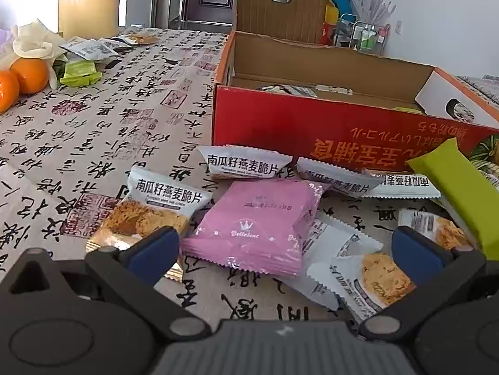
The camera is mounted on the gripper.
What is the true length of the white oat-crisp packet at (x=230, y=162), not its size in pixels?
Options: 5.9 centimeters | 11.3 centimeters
5.9 centimeters
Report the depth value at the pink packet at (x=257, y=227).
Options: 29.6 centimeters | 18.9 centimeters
18.9 centimeters
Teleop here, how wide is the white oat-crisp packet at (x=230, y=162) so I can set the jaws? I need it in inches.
0.9 inches.
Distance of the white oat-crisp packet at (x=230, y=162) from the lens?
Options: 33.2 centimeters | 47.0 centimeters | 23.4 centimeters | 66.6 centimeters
23.4 centimeters
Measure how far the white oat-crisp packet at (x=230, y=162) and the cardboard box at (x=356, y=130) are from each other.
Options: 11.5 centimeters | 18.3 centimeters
11.5 centimeters
